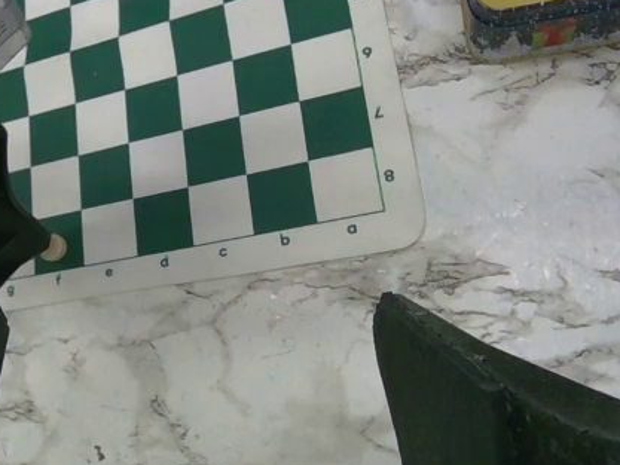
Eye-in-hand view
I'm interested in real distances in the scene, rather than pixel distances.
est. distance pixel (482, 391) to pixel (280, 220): 11.0 in.
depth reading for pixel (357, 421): 13.6 in.
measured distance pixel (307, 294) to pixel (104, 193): 5.7 in.
